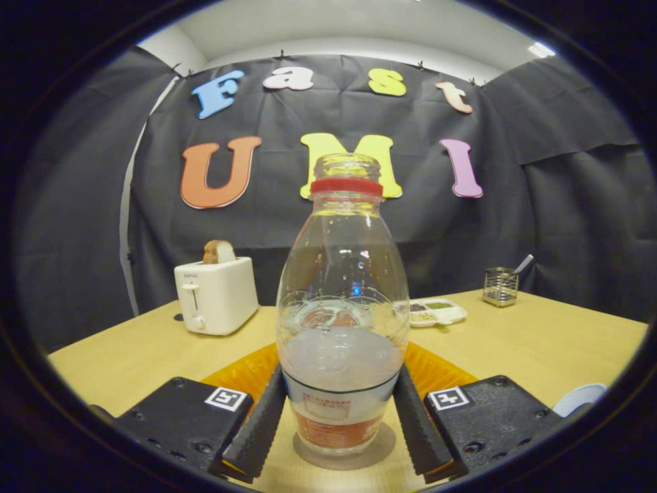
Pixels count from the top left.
(1) Check whether the camera can see a bottle.
Solution: yes
